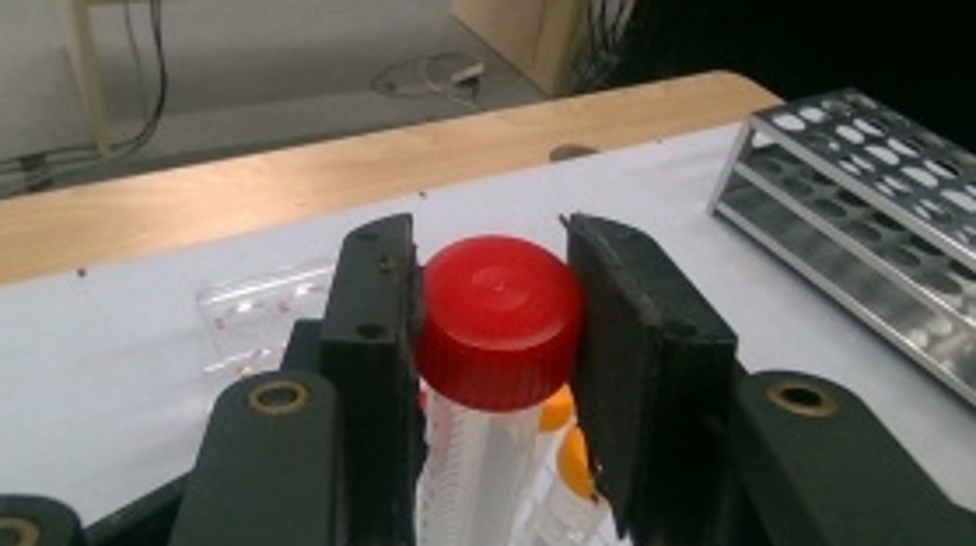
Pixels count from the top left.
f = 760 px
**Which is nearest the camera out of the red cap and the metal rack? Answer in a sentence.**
The red cap sits closer.

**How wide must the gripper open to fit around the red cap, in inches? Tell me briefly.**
Probably around 0.8 in.

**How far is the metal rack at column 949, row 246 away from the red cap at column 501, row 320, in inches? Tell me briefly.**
Around 14.5 in.

